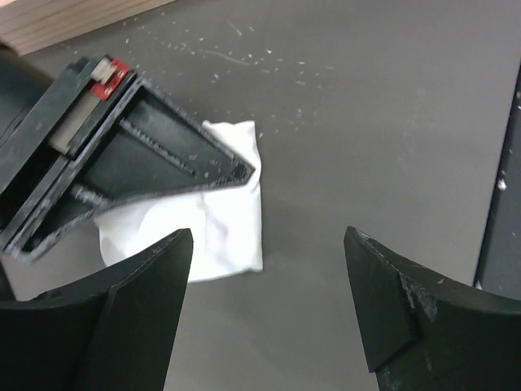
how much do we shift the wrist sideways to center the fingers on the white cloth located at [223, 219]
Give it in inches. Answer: Left by 1.1 in
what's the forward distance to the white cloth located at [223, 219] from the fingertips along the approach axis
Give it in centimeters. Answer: 3.9 cm
